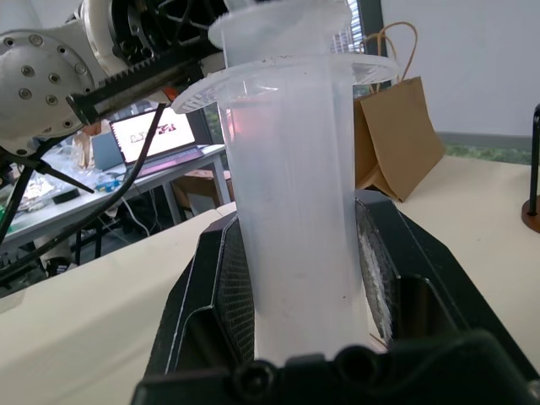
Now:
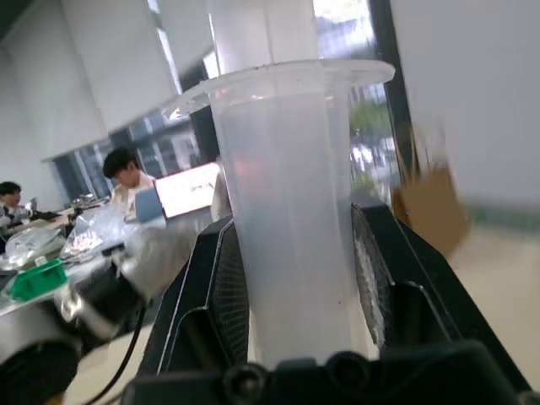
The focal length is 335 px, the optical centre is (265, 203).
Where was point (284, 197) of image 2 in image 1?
moved
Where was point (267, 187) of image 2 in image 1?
moved
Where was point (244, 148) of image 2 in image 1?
moved
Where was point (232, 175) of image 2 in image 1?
moved
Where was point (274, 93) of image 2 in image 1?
moved
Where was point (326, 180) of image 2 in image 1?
moved
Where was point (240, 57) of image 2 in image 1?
moved
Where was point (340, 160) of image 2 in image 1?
moved
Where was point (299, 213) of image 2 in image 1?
moved
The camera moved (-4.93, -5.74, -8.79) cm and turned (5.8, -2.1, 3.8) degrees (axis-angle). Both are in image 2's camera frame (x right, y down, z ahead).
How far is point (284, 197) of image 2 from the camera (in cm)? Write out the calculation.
Same point in image 1: it moved, so can't triangulate
Depth ≈ 8.2 cm
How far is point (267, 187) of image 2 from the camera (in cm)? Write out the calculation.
Same point in image 1: it moved, so can't triangulate
Depth ≈ 8.2 cm
